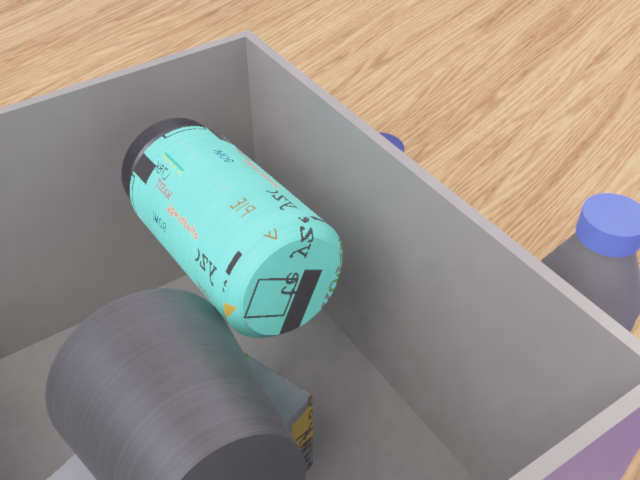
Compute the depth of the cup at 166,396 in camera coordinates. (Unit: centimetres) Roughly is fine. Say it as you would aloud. twenty-six centimetres
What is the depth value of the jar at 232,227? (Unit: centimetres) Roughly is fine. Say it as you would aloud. thirty-one centimetres
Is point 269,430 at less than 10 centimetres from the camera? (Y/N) N
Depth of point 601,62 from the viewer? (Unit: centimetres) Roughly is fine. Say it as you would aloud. seventy-three centimetres
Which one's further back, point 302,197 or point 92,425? point 302,197
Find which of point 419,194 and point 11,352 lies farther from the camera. point 11,352
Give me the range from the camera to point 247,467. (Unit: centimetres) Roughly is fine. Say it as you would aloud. twenty-five centimetres
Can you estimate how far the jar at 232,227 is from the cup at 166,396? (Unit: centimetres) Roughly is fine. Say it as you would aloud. eight centimetres
